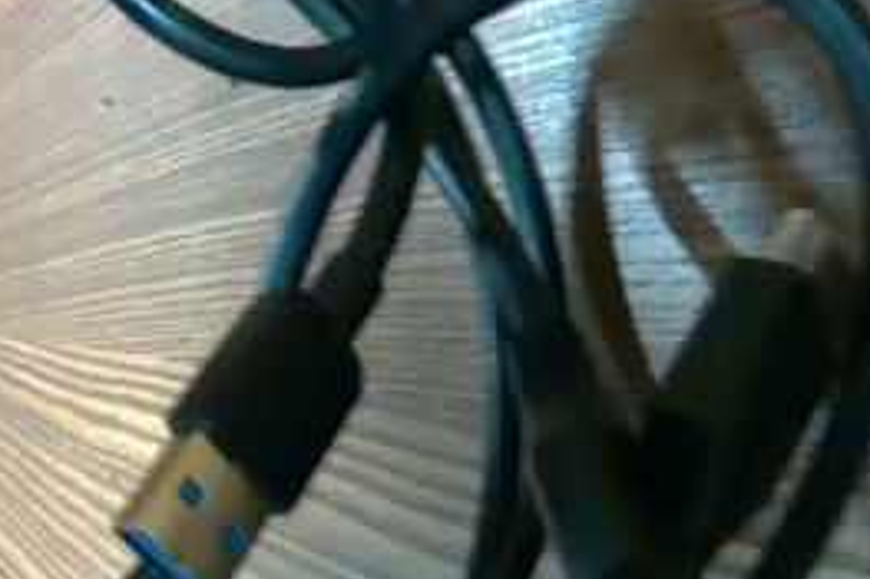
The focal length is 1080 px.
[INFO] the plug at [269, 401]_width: 1.7 cm
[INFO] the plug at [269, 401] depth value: 12.2 cm
